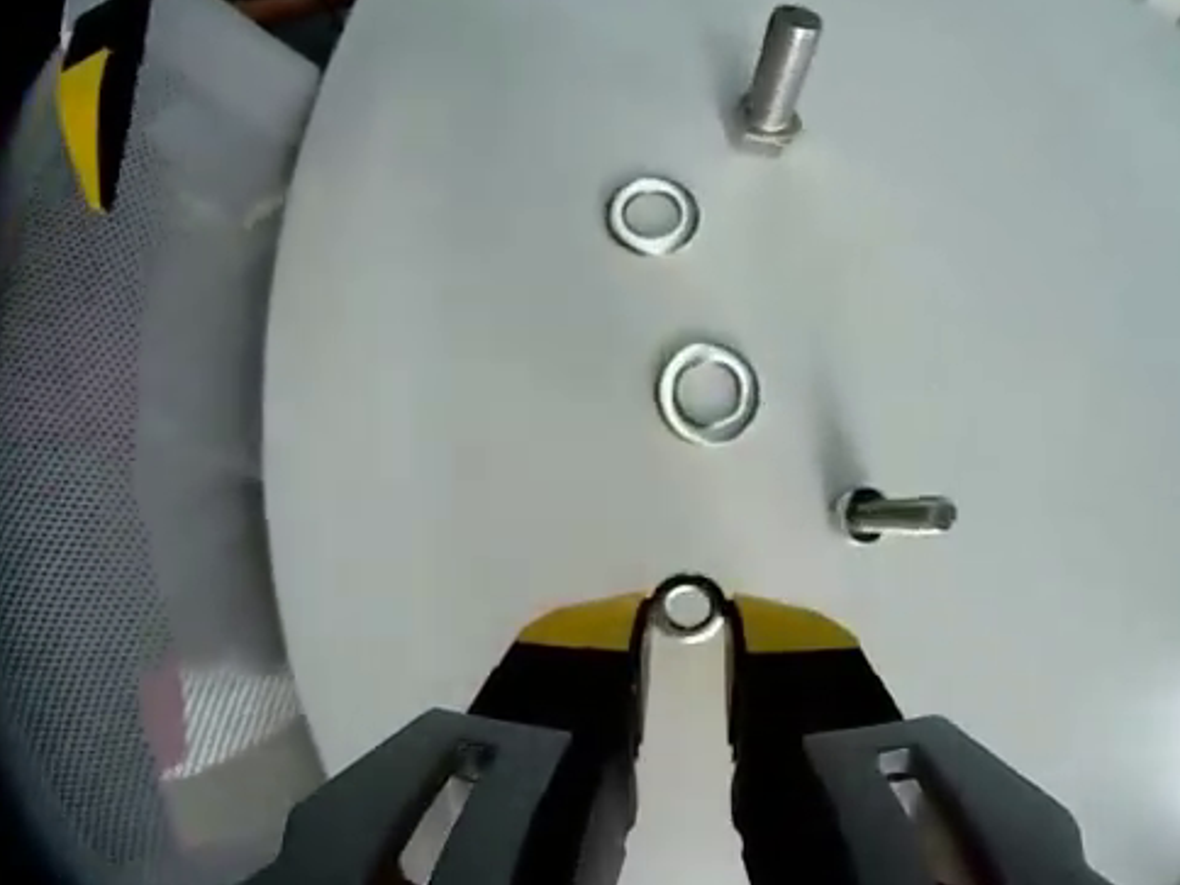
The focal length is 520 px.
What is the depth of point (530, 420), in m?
0.169
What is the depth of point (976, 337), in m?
0.185
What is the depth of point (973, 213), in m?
0.202
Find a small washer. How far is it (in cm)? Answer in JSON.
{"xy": [649, 186], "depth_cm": 19.3}
